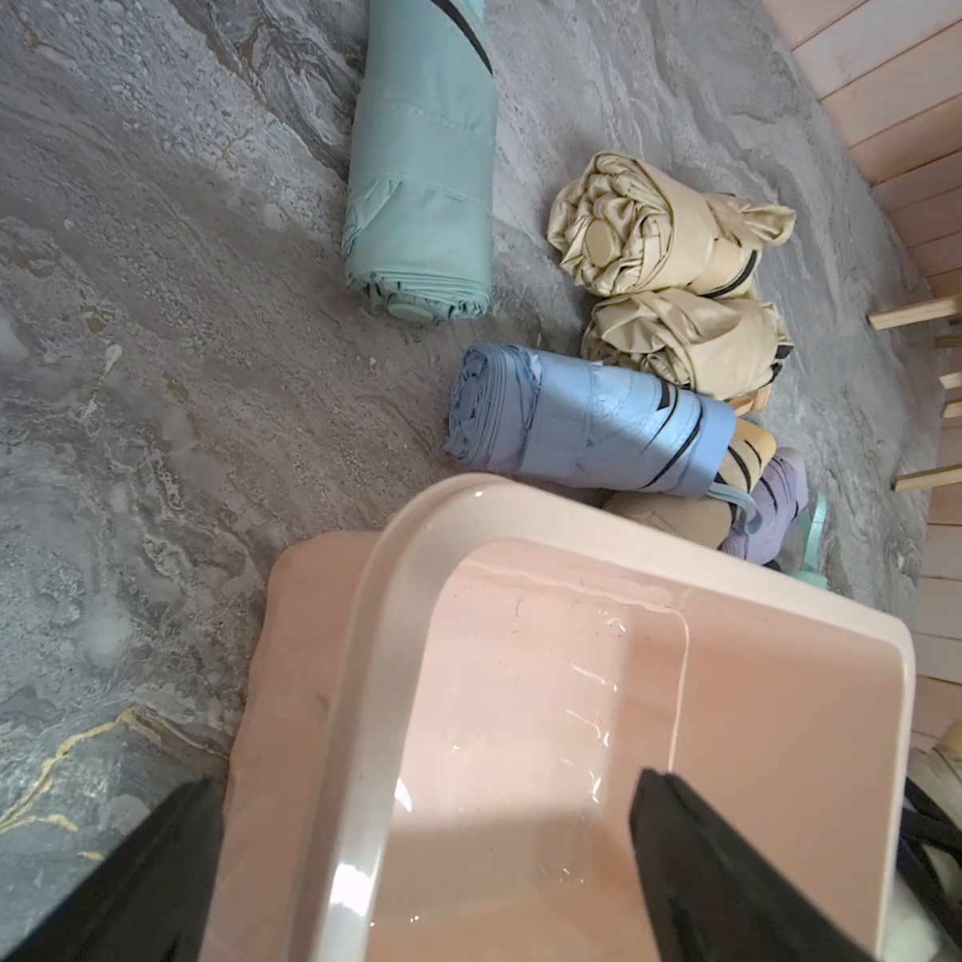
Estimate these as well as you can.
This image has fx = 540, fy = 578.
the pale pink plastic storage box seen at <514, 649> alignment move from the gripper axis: right by 5 cm and down by 11 cm
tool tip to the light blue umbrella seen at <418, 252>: 19 cm
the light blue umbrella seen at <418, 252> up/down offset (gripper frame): up by 7 cm
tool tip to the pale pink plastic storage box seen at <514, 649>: 20 cm
